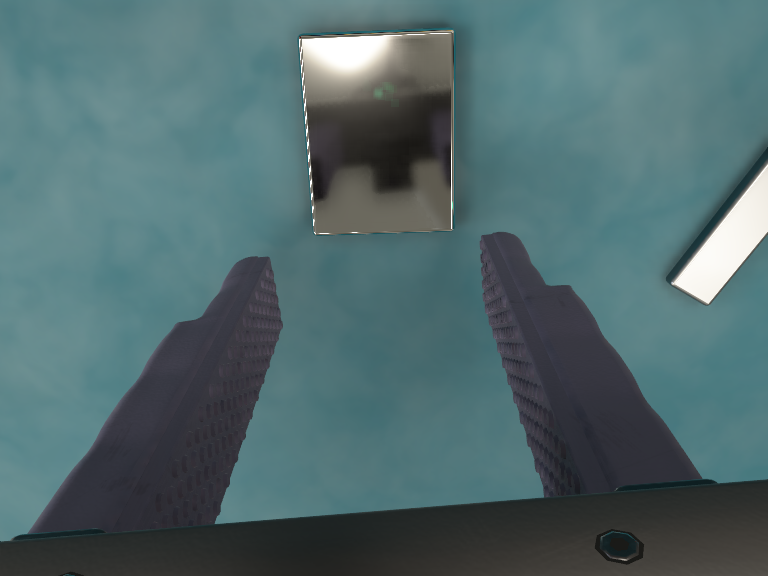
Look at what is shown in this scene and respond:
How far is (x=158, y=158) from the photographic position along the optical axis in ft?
0.927

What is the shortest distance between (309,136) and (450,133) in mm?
56

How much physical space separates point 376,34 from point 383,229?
76mm

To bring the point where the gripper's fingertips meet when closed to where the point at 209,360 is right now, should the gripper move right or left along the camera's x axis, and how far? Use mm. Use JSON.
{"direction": "left", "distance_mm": 35}

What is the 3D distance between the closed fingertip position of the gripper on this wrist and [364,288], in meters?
0.095

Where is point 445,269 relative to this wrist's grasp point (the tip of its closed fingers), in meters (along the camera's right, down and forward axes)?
(0.029, -0.006, 0.091)

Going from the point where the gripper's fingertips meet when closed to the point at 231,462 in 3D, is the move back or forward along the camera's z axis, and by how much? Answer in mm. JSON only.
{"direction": "back", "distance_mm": 65}

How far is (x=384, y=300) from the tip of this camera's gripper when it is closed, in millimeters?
98

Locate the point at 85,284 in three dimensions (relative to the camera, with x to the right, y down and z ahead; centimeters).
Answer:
(-13.4, -0.2, 30.4)

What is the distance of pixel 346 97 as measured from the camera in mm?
263

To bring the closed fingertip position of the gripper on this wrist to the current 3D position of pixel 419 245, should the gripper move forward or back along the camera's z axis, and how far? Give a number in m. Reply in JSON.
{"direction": "forward", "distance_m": 0.087}

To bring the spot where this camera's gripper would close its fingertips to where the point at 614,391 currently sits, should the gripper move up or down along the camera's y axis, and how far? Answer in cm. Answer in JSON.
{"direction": "down", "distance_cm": 2.0}

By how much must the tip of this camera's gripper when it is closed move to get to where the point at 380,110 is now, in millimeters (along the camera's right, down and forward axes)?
(0, -67, 56)

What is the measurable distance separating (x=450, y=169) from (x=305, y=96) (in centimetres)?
6.4

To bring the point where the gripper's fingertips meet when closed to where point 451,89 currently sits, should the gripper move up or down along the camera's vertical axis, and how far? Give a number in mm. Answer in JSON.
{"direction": "up", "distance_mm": 75}

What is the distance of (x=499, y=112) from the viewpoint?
274 millimetres

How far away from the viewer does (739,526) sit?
0.229ft

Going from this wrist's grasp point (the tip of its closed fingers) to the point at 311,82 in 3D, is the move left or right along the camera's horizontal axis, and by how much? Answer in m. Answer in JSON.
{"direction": "left", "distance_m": 0.026}

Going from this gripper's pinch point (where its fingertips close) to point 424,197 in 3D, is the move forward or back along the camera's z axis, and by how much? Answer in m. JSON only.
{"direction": "forward", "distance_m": 0.069}

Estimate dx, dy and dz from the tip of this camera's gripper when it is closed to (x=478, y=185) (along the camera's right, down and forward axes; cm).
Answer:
(4.1, -4.1, 7.7)
